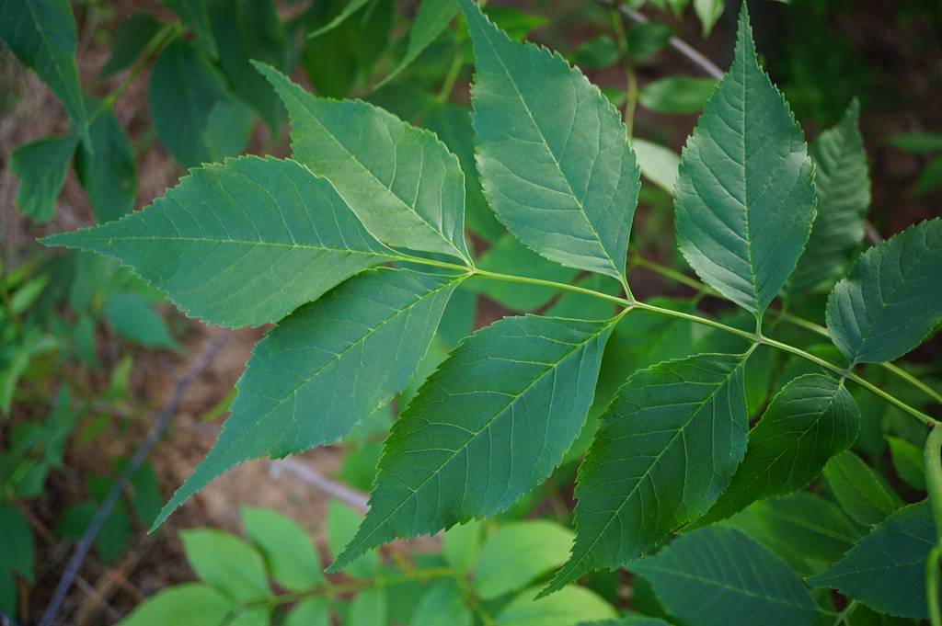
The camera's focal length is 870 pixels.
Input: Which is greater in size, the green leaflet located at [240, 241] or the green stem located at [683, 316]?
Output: green stem
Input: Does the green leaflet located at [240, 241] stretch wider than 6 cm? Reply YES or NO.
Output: NO.
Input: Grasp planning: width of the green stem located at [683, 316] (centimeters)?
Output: 0.2
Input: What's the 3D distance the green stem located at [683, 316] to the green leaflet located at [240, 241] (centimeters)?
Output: 11.7
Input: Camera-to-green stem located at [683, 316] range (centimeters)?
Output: 23.2
